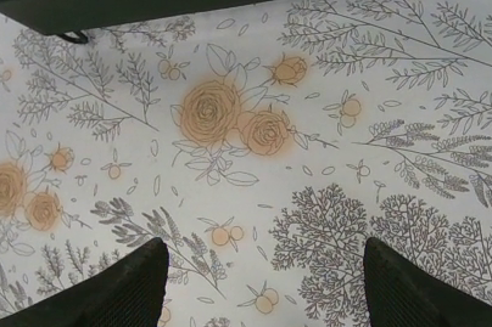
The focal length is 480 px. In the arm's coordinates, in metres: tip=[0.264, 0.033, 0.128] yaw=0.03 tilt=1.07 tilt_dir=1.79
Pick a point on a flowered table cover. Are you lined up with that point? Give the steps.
Flowered table cover: pixel (460, 116)
Spot straight below the gripper: (339, 256)
Offset right in the picture ≈ 0.066 m
Offset up in the picture ≈ 0.071 m
Picture right, in the arm's axes = (cos(yaw), sin(yaw)) = (cos(0.03), sin(0.03)) = (1.000, 0.030)
Picture up, in the arm's axes = (-sin(yaw), cos(yaw)) = (-0.030, 1.000)
Move = offset right × picture right + offset up × picture up = 0.066 × (1.000, 0.030) + 0.071 × (-0.030, 1.000) = (0.064, 0.073) m
New position = tip + move = (0.264, 0.033) + (0.064, 0.073) = (0.328, 0.106) m
Length of the move = √(0.064² + 0.073²) = 0.097 m
Lined up (within 0.02 m)? 0.097 ≥ 0.02, so no
